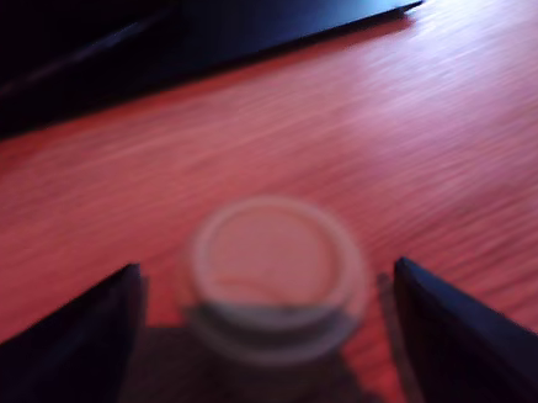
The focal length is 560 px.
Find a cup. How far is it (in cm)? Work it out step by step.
Location: (272, 276)
Edges: (203, 343), (351, 239)
Span in the image = sqrt((351 - 203)^2 + (343 - 239)^2) = 181 px
Physical span ≈ 3.4 cm
Depth = focal length * physical span / span in the image = 560 * 3.4 / 181 = 10.5 cm
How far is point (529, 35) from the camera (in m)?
0.225
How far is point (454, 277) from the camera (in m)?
0.149
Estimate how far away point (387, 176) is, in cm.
17.4
